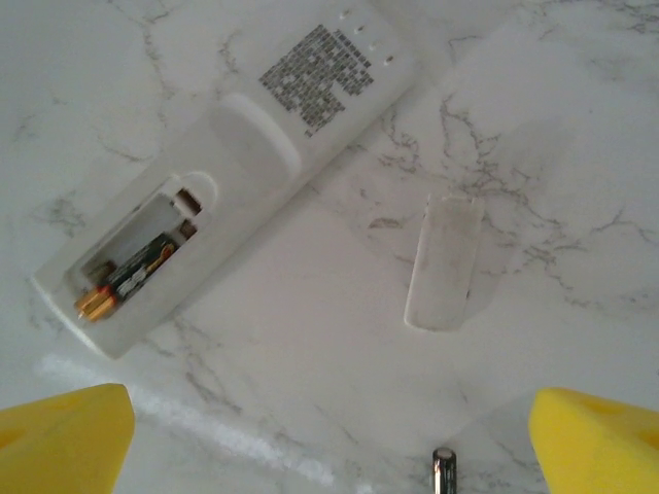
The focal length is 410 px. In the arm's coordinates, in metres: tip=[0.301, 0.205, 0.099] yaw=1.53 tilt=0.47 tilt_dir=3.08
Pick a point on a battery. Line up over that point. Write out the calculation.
Battery: at (445, 458)
Where the gripper would land: (330, 338)
Error right in the image ≈ 0.049 m
Error up in the image ≈ -0.051 m
Image right, in the arm's axes = (cos(yaw), sin(yaw)) = (cos(1.53), sin(1.53)) = (0.041, 0.999)
Image up, in the arm's axes = (-sin(yaw), cos(yaw)) = (-0.999, 0.041)
Move = error right × image right + error up × image up = 0.049 × (0.041, 0.999) + (-0.051) × (-0.999, 0.041) = (0.053, 0.047) m
Goal = tip + move = (0.301, 0.205) + (0.053, 0.047) = (0.354, 0.252) m
Distance to move = √(0.053² + 0.047²) = 0.071 m
Lined up before the move (within 0.02 m)? 0.071 ≥ 0.02, so no
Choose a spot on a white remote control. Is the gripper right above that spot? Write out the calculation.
White remote control: at (299, 105)
Where the gripper would land: (330, 338)
Error right in the image ≈ -0.013 m
Error up in the image ≈ 0.096 m
Image right, in the arm's axes = (cos(yaw), sin(yaw)) = (cos(1.53), sin(1.53)) = (0.041, 0.999)
Image up, in the arm's axes = (-sin(yaw), cos(yaw)) = (-0.999, 0.041)
Move = error right × image right + error up × image up = -0.013 × (0.041, 0.999) + 0.096 × (-0.999, 0.041) = (-0.096, -0.009) m
Goal = tip + move = (0.301, 0.205) + (-0.096, -0.009) = (0.205, 0.196) m
Distance to move = √((-0.096)² + (-0.009)²) = 0.096 m
Lined up (within 0.02 m)? 0.096 ≥ 0.02, so no
